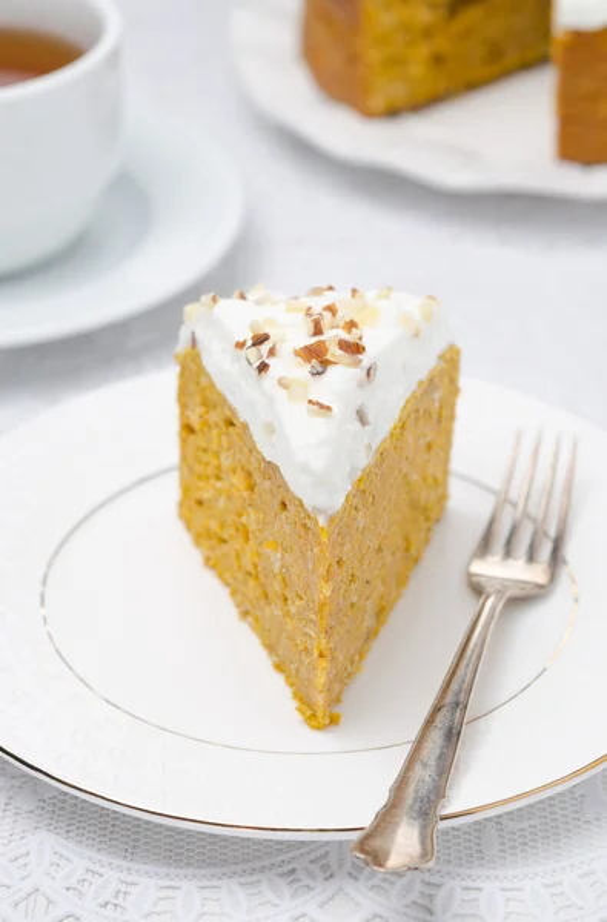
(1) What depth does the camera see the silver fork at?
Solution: About 48.1 cm from the camera.
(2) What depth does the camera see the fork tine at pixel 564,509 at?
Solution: About 54.1 cm from the camera.
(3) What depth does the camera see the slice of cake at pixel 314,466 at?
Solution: About 46.9 cm from the camera.
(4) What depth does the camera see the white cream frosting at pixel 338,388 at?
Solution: About 48.0 cm from the camera.
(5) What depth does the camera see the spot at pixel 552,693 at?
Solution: About 48.9 cm from the camera.
